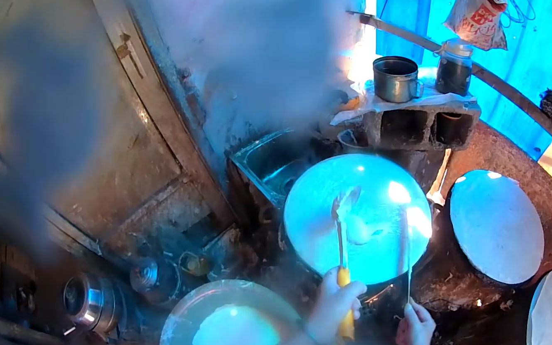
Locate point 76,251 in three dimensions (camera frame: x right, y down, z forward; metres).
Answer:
(-0.990, 0.324, 0.922)

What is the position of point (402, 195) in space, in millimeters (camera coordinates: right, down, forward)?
(323, 50, 599)

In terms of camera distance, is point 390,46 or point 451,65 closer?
point 451,65

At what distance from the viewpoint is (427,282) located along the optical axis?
0.730m

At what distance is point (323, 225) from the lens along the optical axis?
1.963 ft

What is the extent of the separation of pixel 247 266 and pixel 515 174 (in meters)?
1.396

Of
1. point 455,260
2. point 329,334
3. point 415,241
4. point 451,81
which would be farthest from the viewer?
point 451,81

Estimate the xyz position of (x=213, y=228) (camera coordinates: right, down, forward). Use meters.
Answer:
(-0.372, 0.317, 1.447)

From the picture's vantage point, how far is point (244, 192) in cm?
129.7

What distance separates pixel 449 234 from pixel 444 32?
2.370ft

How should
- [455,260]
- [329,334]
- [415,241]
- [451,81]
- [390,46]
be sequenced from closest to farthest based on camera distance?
[329,334], [415,241], [455,260], [451,81], [390,46]

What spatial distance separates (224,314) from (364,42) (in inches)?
51.65

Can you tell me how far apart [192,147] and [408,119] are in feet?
2.749

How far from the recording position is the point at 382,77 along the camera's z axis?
0.646 metres

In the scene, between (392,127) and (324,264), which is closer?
(324,264)

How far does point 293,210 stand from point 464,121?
67.5 centimetres

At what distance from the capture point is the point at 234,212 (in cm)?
133.6

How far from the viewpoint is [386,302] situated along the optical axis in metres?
0.815

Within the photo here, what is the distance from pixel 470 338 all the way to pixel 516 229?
0.480m

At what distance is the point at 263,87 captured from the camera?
1.006 meters

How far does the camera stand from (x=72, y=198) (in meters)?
0.784

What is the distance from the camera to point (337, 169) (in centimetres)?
67.5

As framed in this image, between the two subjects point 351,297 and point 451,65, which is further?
point 451,65
